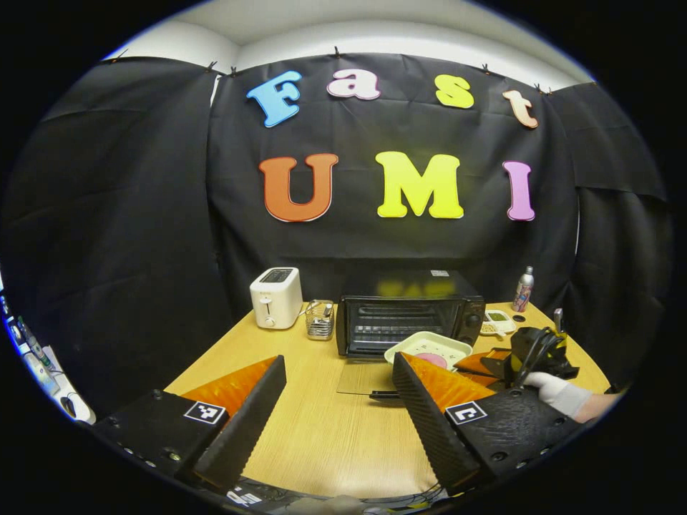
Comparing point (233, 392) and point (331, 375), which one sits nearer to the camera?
point (233, 392)

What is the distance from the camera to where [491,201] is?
73.2 cm

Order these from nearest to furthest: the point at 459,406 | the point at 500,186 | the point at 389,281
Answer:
the point at 459,406 → the point at 389,281 → the point at 500,186

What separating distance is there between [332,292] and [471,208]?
2.154 feet

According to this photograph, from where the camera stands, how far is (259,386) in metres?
0.10

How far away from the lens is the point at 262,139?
785mm

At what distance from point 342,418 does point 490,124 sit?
48.25 inches

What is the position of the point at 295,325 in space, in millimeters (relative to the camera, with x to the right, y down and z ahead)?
(-146, 237, 661)

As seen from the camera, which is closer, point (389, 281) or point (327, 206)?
point (389, 281)

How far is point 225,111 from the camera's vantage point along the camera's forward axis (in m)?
0.70

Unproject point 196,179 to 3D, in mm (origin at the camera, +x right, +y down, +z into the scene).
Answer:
(-547, -336, 679)

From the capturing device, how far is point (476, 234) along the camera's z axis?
0.77 meters

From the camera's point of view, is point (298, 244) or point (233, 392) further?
point (298, 244)

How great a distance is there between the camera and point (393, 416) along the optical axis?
1.039 feet

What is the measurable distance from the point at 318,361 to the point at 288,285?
0.27 meters

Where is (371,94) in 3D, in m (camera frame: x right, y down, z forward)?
(0.114, -0.768, 0.710)

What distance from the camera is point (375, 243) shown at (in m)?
0.82

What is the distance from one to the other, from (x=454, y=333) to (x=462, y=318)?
49 millimetres

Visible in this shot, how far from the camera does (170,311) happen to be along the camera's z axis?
619 mm

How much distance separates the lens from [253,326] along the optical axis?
25.53 inches

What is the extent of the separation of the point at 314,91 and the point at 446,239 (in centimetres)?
89.8

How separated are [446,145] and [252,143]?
77.5cm

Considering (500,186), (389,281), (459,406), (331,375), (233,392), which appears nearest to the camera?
(459,406)
